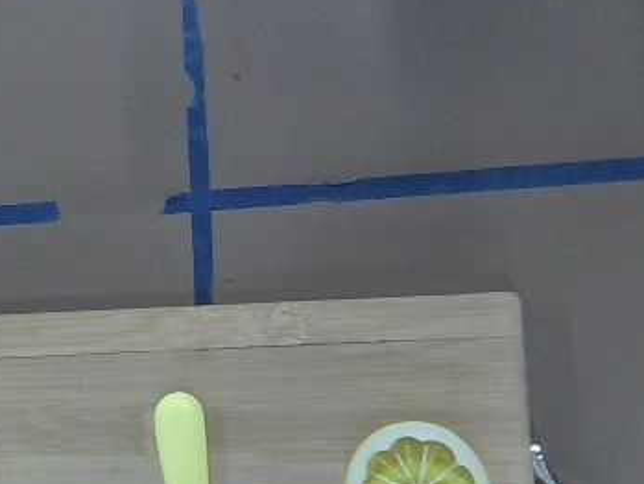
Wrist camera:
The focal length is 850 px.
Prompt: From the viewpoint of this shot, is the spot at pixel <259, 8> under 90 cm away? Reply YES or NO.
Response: YES.

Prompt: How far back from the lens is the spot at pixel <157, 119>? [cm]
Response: 40.3

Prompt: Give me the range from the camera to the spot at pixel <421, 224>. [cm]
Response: 38.1

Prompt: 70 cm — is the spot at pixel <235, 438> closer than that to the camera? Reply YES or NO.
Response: YES.

